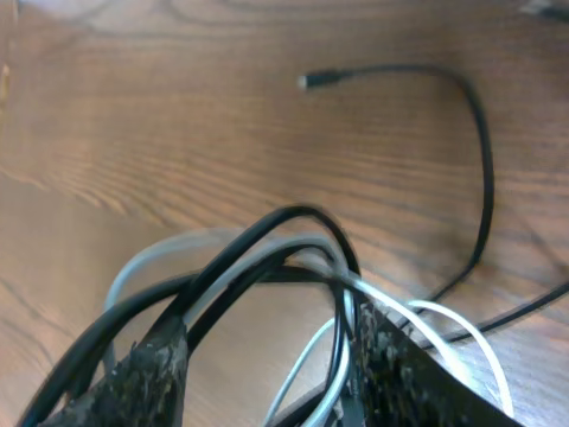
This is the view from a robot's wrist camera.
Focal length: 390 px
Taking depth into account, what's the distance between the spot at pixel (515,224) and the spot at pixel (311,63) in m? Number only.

0.187

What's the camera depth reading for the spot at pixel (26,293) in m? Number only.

0.601

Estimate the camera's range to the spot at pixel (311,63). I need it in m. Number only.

0.307

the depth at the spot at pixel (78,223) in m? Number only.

0.512

